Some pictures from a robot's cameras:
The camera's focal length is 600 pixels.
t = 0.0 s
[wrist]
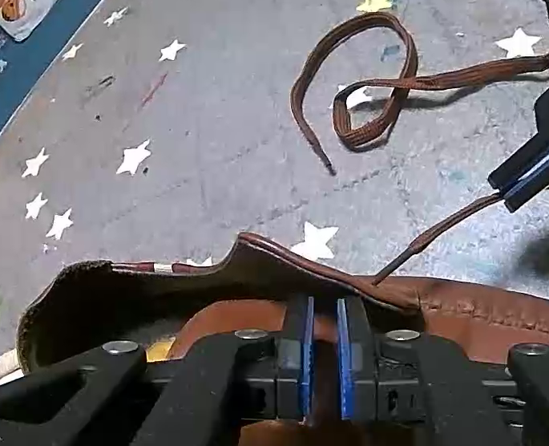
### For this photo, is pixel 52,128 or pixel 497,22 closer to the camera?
pixel 497,22

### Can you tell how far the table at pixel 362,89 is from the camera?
0.306m

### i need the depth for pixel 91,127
0.432m

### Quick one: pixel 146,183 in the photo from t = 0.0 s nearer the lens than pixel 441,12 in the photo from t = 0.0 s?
nope

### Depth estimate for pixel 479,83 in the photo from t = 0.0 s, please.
0.269m

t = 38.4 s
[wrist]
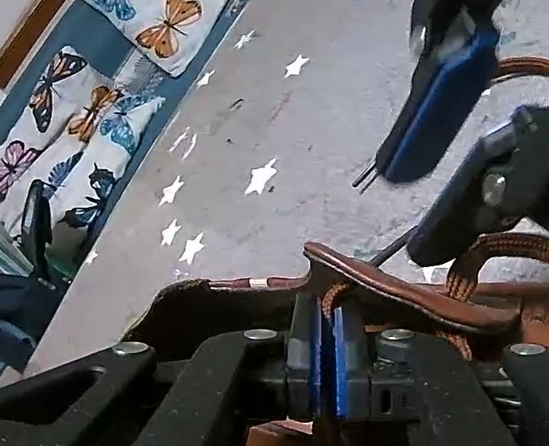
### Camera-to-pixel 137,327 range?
0.235m

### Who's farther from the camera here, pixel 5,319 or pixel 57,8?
pixel 57,8

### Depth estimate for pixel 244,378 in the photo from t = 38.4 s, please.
0.102m

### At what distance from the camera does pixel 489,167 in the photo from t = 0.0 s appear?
0.245m

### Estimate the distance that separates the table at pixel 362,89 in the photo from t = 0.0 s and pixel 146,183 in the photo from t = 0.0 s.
0.145m

